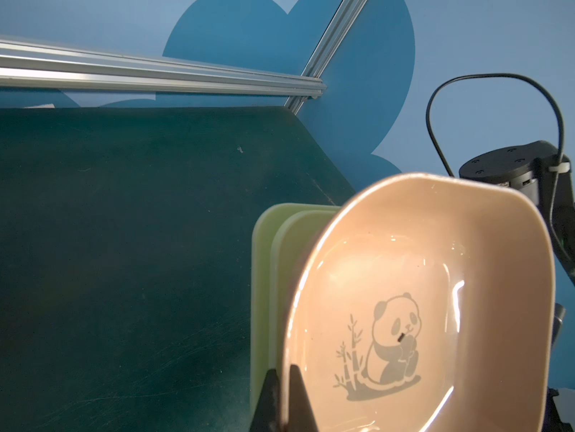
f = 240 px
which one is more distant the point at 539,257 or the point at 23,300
the point at 23,300
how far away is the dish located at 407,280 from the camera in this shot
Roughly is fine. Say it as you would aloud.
one hundred forty-two millimetres
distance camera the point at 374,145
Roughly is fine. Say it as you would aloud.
six hundred twenty-three millimetres
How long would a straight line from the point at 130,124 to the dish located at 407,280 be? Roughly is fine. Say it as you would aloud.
four hundred six millimetres
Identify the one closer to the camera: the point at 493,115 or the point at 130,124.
the point at 130,124
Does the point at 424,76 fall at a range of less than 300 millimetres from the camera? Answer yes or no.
no
